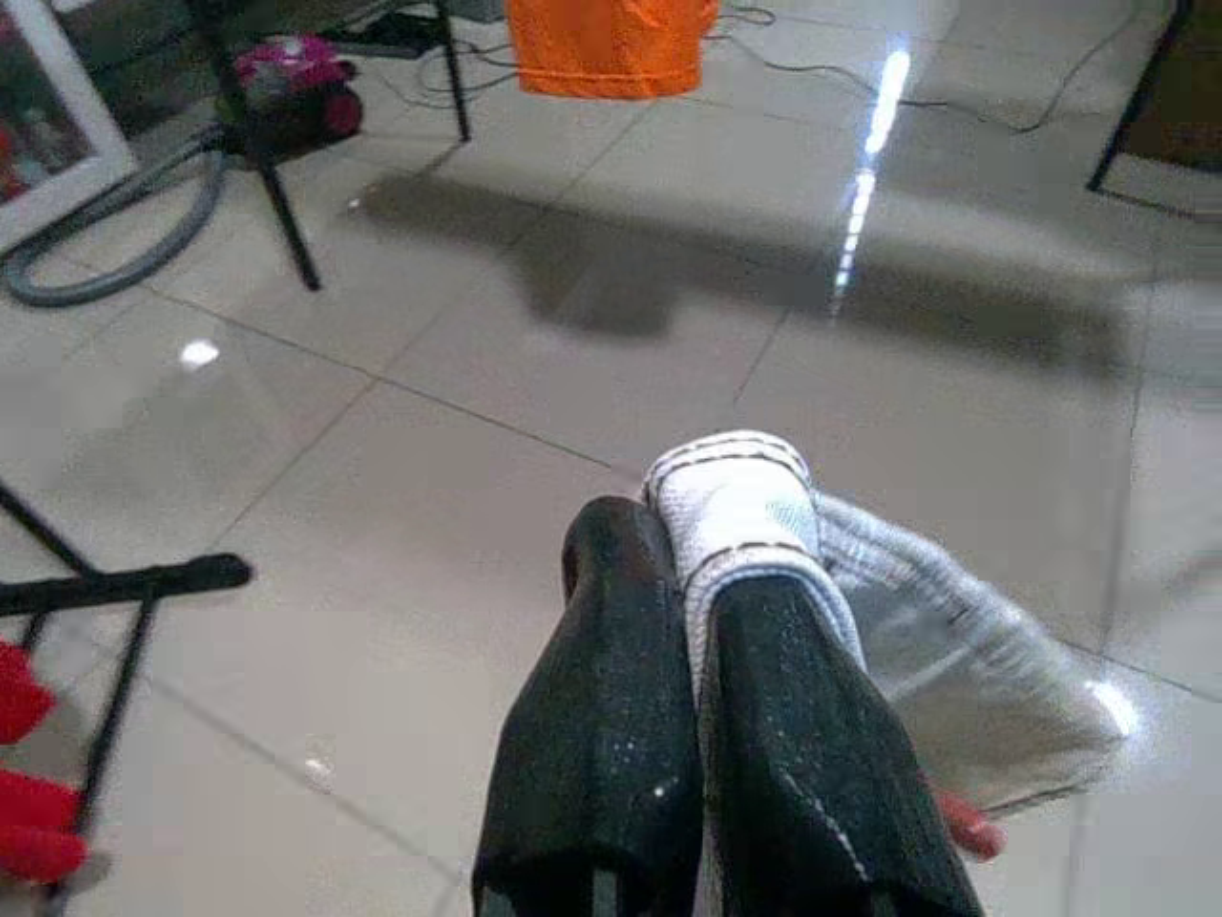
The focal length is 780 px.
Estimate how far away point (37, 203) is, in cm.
136.0
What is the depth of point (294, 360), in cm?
118.4
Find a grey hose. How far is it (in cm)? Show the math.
Pixel: (14, 268)
Edges: (19, 299), (225, 174)
Span in pixels = √((225 - 19)² + (299 - 174)²) = 241 px
True span ≈ 41.5 cm
Distance from the camera = focal length × true span / span in pixels = 780 × 41.5 / 241 = 134.3 cm
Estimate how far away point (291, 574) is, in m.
0.960
